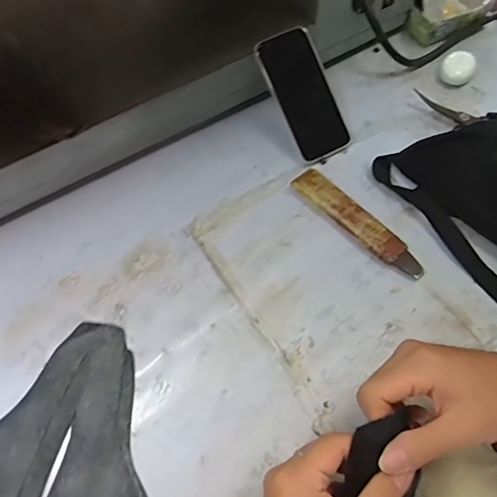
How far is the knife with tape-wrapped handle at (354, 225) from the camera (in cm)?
56.6
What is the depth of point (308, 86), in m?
0.616
